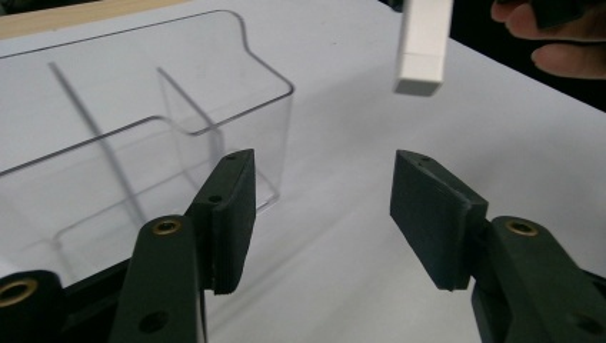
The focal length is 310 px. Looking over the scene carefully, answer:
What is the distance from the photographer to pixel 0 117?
123 mm

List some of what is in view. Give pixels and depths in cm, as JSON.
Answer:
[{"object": "box", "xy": [143, 135], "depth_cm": 10.5}]

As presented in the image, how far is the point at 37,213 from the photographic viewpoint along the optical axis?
0.317ft

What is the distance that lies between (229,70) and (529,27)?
0.16 metres

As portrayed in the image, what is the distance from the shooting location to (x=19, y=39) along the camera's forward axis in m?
0.29

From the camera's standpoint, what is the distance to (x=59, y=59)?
12.5 centimetres

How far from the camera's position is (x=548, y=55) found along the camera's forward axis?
6.74 inches

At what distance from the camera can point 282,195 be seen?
8.41 inches

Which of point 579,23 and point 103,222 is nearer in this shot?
point 103,222

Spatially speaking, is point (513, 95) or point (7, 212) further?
point (513, 95)

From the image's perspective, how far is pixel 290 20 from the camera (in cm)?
38.2

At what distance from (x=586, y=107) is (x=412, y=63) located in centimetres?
33.8

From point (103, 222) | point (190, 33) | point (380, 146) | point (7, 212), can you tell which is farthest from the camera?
point (380, 146)

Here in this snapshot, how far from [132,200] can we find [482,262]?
119mm

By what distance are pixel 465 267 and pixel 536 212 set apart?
8.34 inches

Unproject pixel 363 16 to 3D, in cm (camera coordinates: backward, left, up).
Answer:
(-41.9, -8.2, 21.1)

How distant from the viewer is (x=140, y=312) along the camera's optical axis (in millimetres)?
48

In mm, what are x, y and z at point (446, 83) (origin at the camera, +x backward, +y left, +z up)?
(-337, -156, 96)
